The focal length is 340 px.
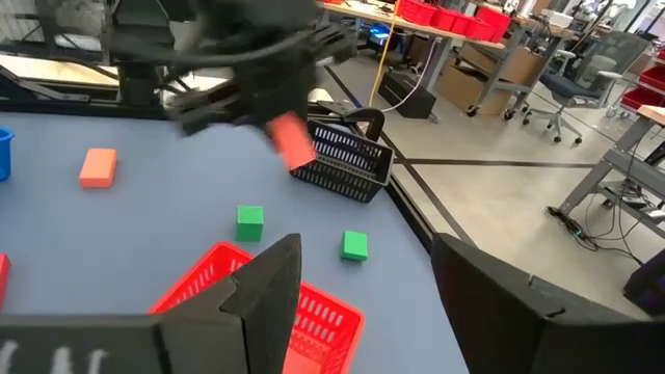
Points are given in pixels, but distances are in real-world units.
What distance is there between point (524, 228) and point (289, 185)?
6.626 feet

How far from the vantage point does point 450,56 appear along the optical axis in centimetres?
353.7

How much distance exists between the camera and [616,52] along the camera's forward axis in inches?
120.41

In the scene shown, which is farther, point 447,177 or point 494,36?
point 494,36

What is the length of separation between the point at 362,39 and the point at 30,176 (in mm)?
3896

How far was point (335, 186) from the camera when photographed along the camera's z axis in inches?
19.33

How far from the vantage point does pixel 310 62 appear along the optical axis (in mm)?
252

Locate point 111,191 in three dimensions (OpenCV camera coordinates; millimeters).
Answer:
(-262, 3, 394)

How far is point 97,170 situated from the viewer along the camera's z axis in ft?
1.295

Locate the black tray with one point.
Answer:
(343, 161)

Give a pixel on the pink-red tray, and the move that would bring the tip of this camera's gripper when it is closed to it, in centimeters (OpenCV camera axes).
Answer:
[324, 324], offset (-1.8, 10.6, 19.9)

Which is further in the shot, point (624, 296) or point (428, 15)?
point (428, 15)

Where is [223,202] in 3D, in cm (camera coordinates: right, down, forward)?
(-14.0, 1.7, 42.8)

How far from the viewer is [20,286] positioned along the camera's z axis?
28.7 cm

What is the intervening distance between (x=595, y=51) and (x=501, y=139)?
4.032ft

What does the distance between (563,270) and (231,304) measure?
222.8 centimetres

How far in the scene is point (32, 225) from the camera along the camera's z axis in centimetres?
33.3

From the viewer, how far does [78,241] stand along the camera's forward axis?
33.3cm

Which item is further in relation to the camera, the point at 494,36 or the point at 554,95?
the point at 554,95
